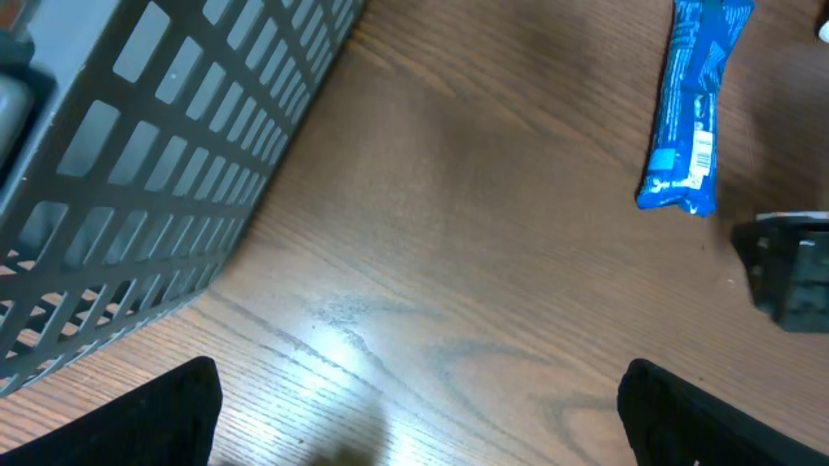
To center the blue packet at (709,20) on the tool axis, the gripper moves 24.9 cm to the right and 8.0 cm up.
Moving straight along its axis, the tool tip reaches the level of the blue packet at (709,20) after 32.9 cm.
